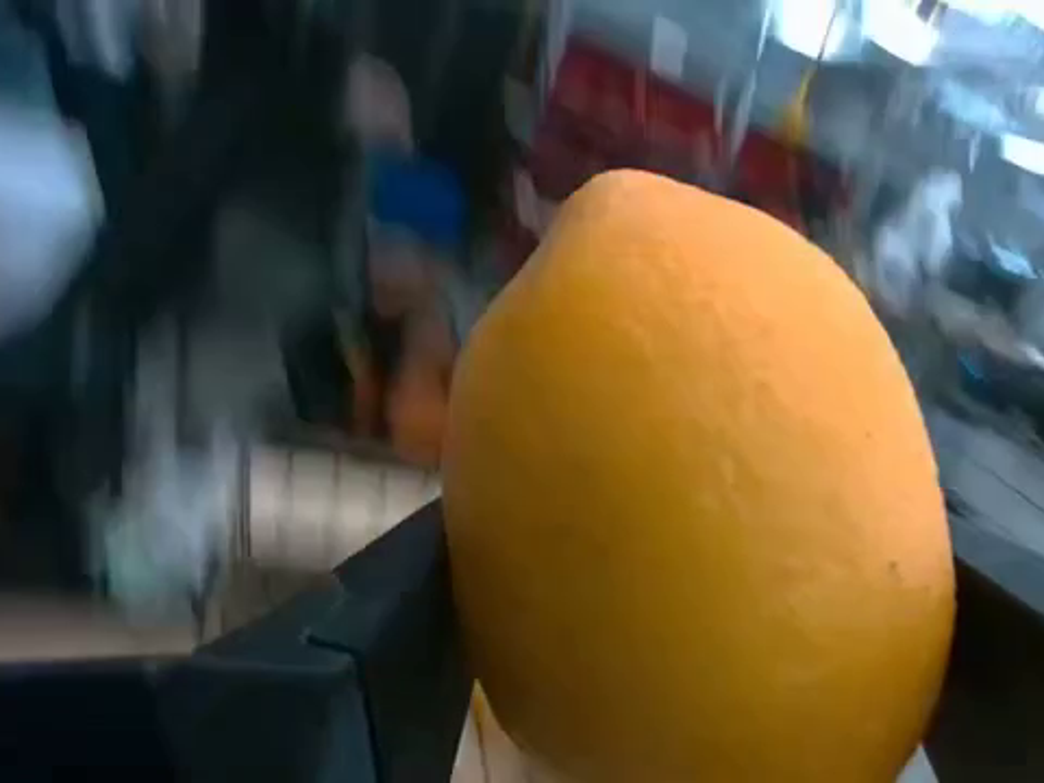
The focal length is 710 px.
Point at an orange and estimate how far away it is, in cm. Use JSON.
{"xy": [699, 523], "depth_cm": 6.3}
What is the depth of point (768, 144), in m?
3.123
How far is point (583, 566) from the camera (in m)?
0.066
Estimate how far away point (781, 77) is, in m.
2.999
